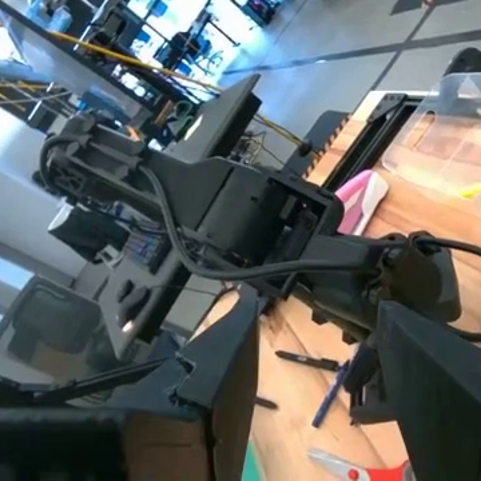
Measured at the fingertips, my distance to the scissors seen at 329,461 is 0.414 metres.
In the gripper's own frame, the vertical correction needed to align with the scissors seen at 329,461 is 0.324 metres down.
